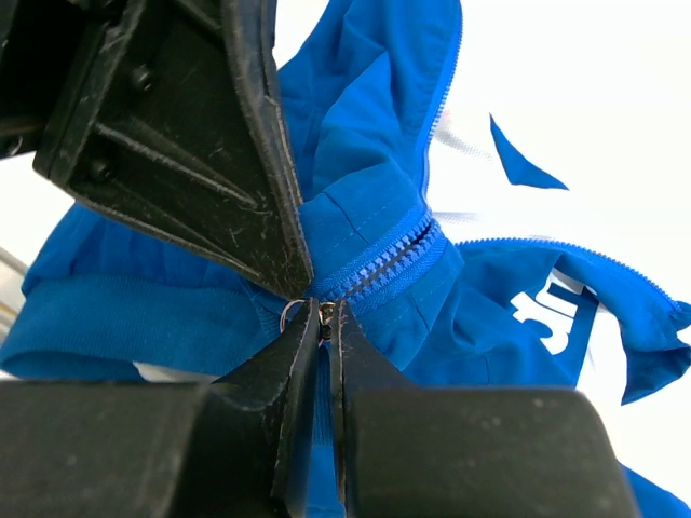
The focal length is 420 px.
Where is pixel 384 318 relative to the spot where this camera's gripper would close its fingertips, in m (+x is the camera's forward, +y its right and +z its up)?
(0.004, 0.020, -0.003)

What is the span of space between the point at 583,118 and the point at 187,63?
14.77 inches

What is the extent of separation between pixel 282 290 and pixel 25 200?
222 mm

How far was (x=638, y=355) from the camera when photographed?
30.2cm

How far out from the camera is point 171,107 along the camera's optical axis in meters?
0.121

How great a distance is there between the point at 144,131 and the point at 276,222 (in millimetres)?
46

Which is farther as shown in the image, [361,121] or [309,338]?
[361,121]

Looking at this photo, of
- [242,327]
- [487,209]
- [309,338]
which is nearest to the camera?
[309,338]

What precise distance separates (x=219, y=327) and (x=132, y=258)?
0.064 m

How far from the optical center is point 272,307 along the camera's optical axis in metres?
0.156

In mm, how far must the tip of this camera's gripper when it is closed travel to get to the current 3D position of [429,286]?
39

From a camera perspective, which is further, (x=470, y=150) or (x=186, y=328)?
(x=470, y=150)

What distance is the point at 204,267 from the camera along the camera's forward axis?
22.9 cm

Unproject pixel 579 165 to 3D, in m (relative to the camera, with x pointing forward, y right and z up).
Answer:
(0.364, 0.203, 0.087)

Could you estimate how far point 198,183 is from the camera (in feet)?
0.429

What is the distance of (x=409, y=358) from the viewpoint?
0.539 ft

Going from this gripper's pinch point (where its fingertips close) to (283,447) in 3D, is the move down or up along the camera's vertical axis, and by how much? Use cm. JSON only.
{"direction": "down", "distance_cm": 1.9}

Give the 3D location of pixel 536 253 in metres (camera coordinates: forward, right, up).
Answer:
(0.256, 0.115, 0.008)

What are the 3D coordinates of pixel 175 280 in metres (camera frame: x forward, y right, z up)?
(0.232, -0.094, -0.008)

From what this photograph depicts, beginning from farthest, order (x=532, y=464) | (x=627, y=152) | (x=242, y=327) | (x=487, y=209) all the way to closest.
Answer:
(x=627, y=152), (x=487, y=209), (x=242, y=327), (x=532, y=464)

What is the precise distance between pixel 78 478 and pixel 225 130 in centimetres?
11.0

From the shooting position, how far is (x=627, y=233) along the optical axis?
358 millimetres

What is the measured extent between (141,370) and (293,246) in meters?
0.156

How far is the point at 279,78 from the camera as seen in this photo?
0.889ft

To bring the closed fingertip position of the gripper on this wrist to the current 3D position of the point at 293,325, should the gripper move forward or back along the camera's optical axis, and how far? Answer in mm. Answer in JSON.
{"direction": "back", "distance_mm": 31}

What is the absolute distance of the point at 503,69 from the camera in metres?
0.370

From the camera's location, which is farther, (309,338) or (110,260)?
(110,260)
